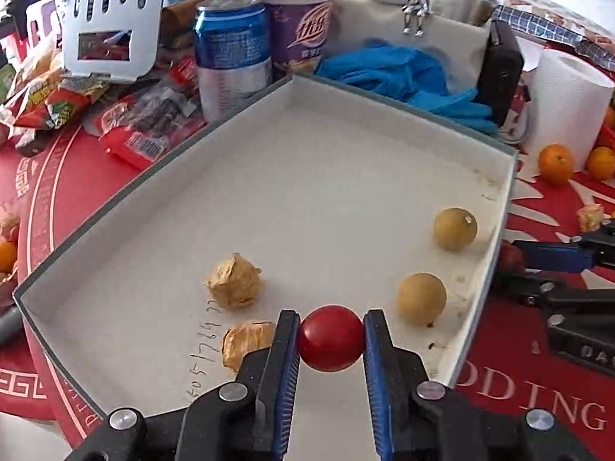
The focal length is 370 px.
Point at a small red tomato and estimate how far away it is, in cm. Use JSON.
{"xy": [330, 339], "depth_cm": 10.8}
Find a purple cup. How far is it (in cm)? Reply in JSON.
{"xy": [300, 28], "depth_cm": 27.6}
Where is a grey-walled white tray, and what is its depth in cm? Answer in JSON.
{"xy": [279, 158], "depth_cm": 27.3}
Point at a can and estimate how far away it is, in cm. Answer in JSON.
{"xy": [232, 57], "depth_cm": 25.1}
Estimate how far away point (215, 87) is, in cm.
26.7
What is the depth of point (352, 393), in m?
0.160
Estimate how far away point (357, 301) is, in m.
0.195
